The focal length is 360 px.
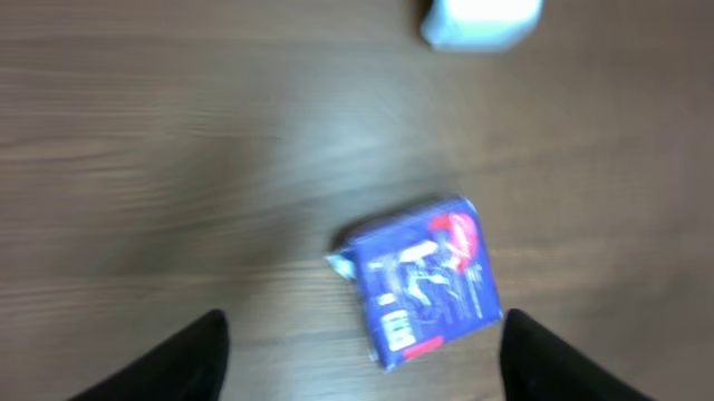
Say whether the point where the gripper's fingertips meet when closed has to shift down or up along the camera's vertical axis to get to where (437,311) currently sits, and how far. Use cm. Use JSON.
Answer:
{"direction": "down", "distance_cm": 6.4}

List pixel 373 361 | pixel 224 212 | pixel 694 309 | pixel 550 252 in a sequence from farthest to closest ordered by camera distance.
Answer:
pixel 694 309 > pixel 550 252 > pixel 373 361 > pixel 224 212

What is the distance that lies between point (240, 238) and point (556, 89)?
36.5cm

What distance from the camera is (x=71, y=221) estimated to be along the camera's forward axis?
31.3cm

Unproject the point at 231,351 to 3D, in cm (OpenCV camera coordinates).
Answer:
(-12.2, 14.4, 34.7)

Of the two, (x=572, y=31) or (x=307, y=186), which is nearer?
(x=307, y=186)

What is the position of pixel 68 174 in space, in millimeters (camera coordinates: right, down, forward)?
(-251, -24, 310)

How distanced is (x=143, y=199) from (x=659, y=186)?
1.840ft

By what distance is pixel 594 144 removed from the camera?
40.5 centimetres

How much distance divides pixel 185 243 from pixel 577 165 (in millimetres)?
418

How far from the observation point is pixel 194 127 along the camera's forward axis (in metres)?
0.326

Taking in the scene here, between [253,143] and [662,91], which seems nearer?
[253,143]

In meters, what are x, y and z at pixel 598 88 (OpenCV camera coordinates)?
(0.268, -0.127, 0.401)

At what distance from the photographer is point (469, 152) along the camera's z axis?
0.378 m

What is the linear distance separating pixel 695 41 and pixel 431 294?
0.437 m

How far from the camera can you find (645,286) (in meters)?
0.433

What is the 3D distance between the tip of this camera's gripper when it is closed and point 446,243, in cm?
23.7

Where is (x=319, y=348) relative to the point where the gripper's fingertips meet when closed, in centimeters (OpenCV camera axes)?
(-3.8, 11.3, 26.8)

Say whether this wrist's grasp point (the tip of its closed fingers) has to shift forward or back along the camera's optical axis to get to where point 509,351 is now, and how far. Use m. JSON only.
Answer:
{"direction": "back", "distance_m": 0.018}

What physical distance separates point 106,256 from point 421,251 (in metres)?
0.279

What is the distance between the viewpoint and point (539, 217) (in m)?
0.399

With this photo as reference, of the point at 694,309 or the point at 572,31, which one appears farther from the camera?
the point at 694,309

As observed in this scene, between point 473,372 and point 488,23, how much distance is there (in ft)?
1.169

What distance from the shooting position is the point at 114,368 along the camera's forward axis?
0.328m

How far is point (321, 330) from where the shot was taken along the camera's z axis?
362 mm

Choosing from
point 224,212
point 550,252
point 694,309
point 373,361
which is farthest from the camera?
point 694,309

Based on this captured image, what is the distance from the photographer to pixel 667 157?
425mm
